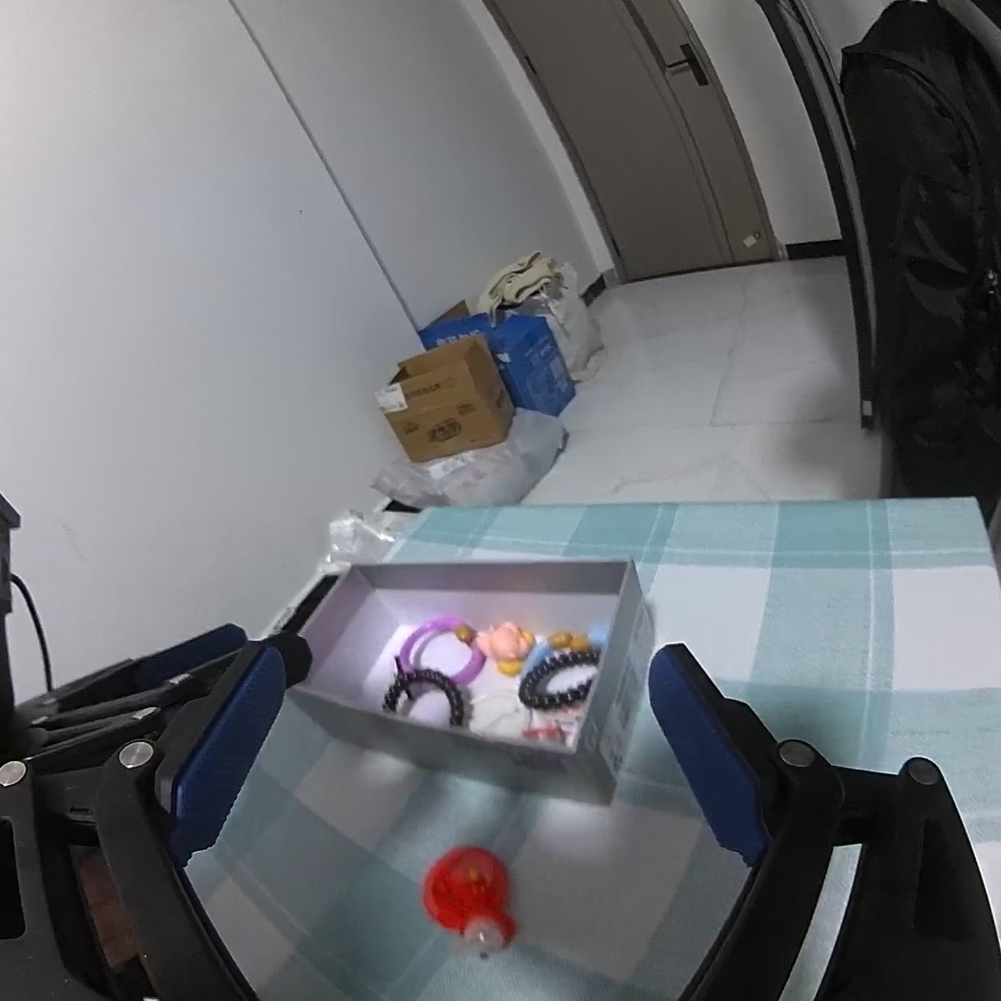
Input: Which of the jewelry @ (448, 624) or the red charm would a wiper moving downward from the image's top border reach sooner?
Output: the jewelry
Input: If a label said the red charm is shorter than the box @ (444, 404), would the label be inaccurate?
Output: no
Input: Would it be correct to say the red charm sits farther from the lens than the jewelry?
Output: no
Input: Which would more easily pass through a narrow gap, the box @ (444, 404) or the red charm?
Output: the red charm
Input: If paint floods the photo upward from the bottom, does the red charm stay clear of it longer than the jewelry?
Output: no
